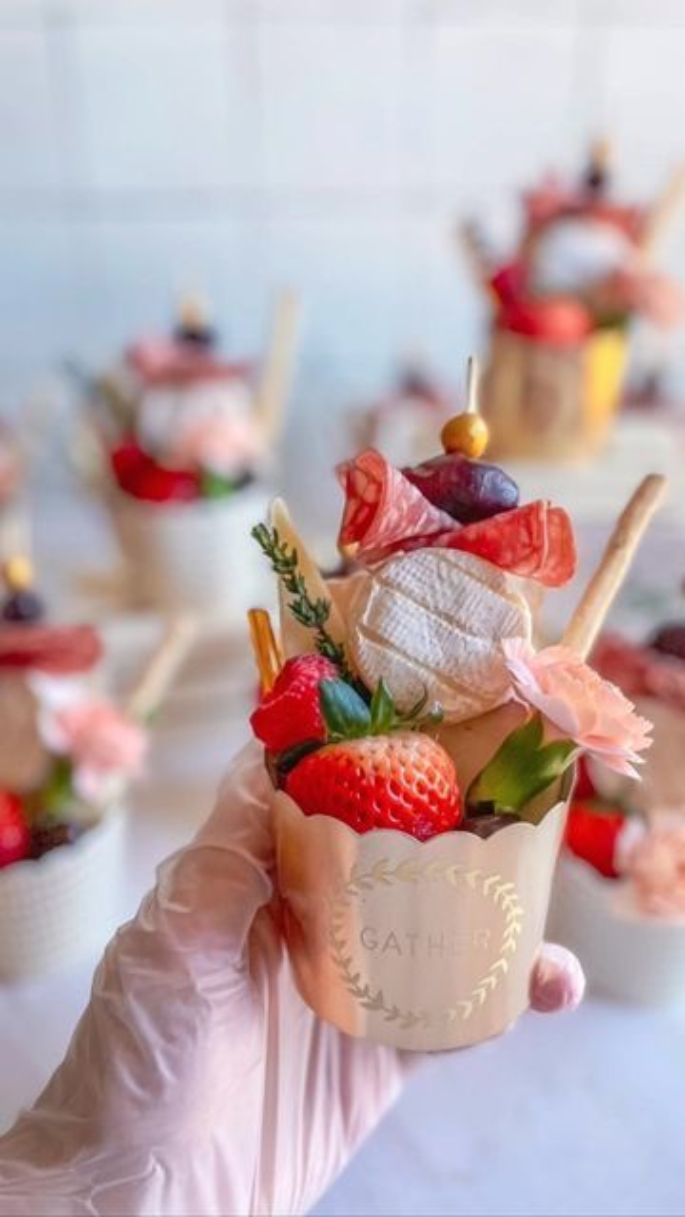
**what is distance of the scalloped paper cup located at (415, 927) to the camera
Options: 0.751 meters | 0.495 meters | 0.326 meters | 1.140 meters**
0.495 meters

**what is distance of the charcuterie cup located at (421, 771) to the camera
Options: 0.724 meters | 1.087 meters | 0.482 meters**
0.482 meters

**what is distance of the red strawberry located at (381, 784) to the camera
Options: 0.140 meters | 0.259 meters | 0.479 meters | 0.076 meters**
0.479 meters

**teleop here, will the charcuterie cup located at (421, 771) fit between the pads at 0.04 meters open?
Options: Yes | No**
No

